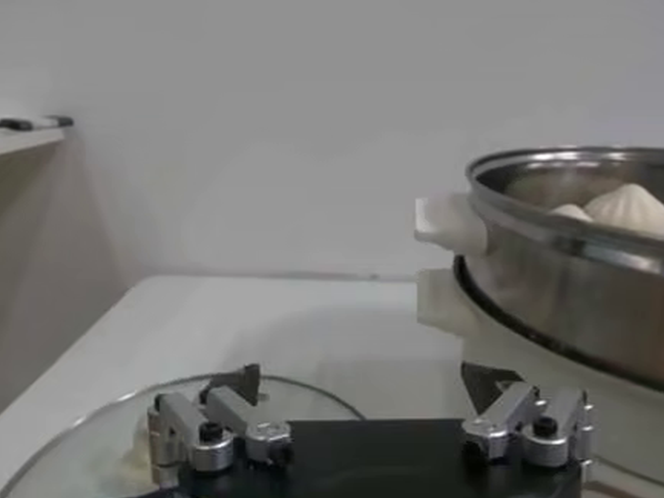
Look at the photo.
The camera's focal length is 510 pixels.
Question: what is distance of the spot at pixel (164, 239) to the camera
Give it in millimetres. No need to be exact.
Answer: 722

Question: Depth reading at the spot at pixel (209, 32) in millimetres? No need to be exact.
Answer: 624

Question: Which one's further back, the spot at pixel (394, 339) or the spot at pixel (661, 293)?
Answer: spot at pixel (394, 339)

Question: What distance separates the spot at pixel (212, 100) from the camera in millimetres? No need to be exact.
Answer: 651

Question: Tell me the distance from the viewpoint to the spot at pixel (439, 58). Give it in millimetres. No need to be exact.
Answer: 614

